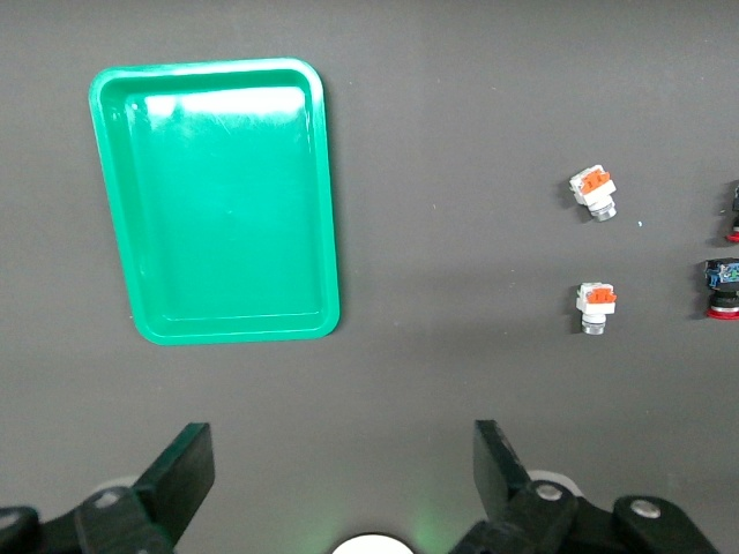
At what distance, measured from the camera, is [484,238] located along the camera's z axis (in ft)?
1.868

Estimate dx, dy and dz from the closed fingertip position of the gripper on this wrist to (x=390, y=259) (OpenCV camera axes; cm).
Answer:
(3.3, -9.2, 41.2)

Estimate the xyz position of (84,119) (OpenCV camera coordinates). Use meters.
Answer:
(-0.344, -0.194, 0.530)

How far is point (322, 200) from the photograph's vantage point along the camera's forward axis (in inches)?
20.83

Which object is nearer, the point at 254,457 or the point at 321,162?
the point at 321,162

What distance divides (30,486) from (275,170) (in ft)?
1.996

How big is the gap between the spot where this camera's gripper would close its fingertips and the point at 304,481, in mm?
564

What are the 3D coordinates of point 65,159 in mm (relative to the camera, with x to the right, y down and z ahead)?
(-377, -150, 543)

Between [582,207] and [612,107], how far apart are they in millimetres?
119

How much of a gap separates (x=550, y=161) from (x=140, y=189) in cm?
50.6

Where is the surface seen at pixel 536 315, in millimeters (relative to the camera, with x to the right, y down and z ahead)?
(218, 45, 597)

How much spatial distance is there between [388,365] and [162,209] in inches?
14.03

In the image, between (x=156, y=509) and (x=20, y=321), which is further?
(x=20, y=321)

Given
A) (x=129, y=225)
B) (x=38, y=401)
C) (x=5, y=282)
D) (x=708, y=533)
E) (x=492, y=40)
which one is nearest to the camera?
(x=492, y=40)

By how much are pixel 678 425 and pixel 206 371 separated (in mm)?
678

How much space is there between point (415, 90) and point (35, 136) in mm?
459

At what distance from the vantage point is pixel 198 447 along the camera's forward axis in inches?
5.48

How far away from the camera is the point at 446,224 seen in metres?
0.565

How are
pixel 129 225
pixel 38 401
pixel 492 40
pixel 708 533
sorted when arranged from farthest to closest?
pixel 708 533 → pixel 38 401 → pixel 129 225 → pixel 492 40

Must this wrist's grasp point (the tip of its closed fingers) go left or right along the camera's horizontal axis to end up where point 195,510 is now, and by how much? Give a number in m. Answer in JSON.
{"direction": "left", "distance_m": 0.044}

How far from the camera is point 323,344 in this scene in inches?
23.92

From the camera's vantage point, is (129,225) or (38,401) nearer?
(129,225)

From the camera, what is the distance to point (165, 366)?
61.7cm

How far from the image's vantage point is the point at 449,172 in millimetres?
547

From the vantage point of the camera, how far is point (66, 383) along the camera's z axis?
0.624 metres

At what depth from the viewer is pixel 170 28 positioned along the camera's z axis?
19.85 inches

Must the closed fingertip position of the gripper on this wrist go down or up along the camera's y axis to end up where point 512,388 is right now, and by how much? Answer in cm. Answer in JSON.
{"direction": "down", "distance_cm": 8.7}
